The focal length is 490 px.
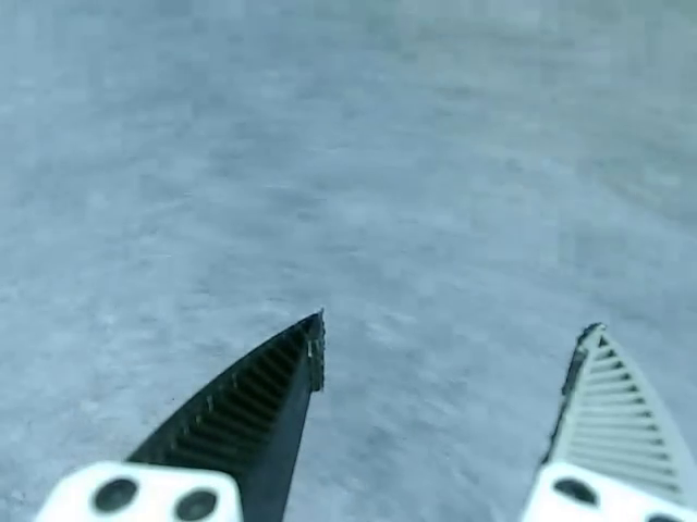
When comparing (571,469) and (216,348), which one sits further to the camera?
(216,348)

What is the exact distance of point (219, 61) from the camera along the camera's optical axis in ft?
0.597

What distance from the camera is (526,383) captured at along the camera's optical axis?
182 millimetres

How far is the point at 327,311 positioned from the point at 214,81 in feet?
0.317

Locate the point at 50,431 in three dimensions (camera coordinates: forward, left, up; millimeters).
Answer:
(225, 135, -78)

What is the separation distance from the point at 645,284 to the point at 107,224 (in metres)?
0.204

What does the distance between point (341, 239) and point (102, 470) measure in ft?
0.400

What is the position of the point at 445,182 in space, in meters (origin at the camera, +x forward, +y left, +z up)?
(0.174, -0.035, 0.028)

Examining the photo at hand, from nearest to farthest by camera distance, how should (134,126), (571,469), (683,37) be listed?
(571,469) < (683,37) < (134,126)

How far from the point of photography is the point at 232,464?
0.275ft

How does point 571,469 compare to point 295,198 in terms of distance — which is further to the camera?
point 295,198

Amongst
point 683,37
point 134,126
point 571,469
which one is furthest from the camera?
point 134,126

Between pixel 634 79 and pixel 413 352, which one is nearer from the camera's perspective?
pixel 634 79

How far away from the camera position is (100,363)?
214 millimetres

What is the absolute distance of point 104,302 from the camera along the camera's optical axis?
0.208m

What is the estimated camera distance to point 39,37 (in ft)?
0.633

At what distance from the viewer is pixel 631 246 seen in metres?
0.167

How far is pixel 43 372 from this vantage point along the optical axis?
0.220 metres

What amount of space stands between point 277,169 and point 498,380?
0.375 feet

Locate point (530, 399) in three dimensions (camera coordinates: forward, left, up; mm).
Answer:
(183, -68, -51)

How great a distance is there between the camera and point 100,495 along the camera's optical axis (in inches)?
2.87

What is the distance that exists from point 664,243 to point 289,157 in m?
0.133

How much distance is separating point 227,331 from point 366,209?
0.250 feet
